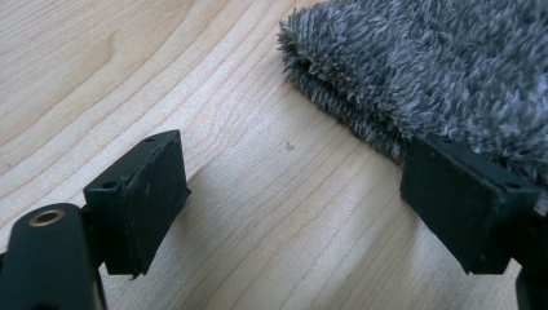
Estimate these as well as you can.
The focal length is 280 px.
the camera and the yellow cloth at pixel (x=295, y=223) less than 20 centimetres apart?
I don't see a yellow cloth.
